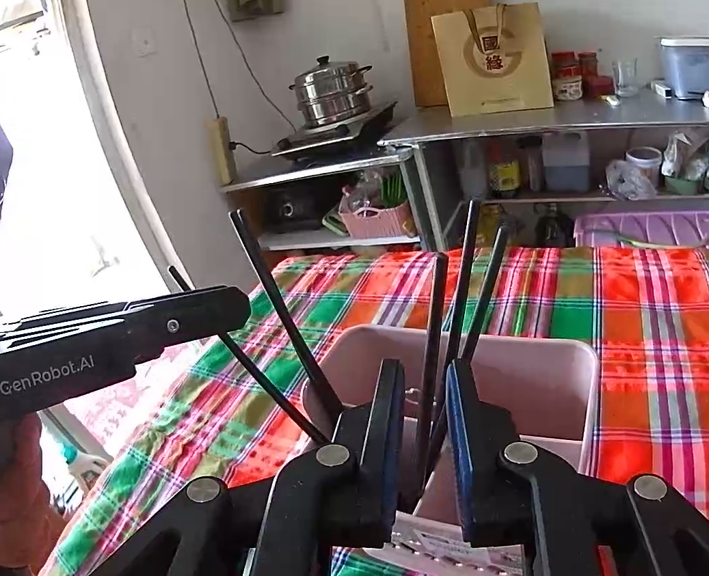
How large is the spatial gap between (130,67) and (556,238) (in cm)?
158.5

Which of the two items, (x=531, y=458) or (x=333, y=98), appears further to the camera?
(x=333, y=98)

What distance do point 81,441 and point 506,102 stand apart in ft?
5.448

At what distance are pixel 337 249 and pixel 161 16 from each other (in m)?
1.082

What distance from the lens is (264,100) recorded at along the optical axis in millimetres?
1578

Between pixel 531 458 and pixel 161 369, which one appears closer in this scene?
pixel 531 458

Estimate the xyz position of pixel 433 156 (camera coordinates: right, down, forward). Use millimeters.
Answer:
(232, -395, 1207)

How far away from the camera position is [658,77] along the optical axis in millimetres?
992

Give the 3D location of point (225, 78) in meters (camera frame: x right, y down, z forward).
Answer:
(-0.510, -0.765, 1.385)

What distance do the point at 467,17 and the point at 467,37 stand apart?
0.205 ft

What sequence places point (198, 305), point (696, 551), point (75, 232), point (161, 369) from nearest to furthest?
point (696, 551), point (198, 305), point (161, 369), point (75, 232)

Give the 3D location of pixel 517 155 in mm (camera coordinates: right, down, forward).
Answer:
(541, -448, 1290)

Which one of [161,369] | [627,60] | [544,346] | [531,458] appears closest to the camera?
[531,458]

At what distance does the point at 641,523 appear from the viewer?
51 millimetres

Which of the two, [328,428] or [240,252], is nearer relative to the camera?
[328,428]

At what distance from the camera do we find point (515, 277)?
0.467 meters

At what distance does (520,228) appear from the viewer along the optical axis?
1476mm

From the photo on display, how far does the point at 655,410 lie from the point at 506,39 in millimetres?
1076

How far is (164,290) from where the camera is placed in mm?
1409

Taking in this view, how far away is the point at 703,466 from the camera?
0.673 ft

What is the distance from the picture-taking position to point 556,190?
50.60 inches

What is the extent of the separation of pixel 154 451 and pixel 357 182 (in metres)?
1.102

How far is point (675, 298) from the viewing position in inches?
13.73
